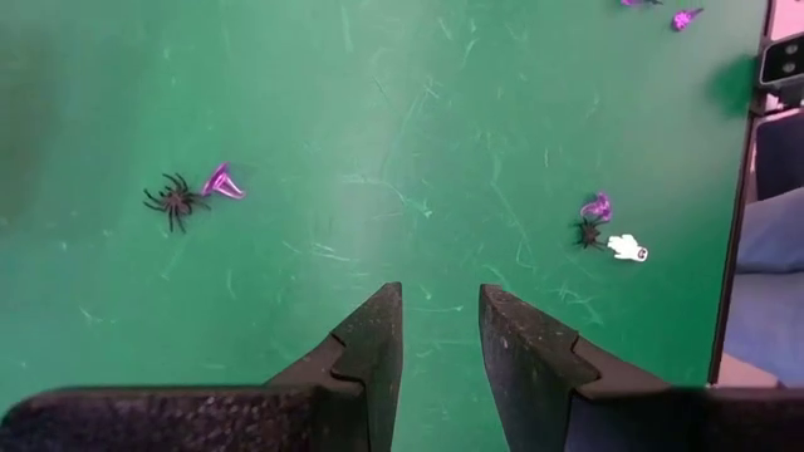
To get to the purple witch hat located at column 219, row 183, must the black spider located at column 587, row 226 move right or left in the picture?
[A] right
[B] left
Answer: [B]
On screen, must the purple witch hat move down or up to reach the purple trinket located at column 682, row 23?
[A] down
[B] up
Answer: [B]
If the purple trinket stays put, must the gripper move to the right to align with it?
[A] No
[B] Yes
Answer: [B]
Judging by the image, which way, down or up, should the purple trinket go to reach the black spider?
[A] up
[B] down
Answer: [B]
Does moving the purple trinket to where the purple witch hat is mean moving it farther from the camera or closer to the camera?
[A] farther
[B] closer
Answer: [B]
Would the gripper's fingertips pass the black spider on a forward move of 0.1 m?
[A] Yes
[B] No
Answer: [B]
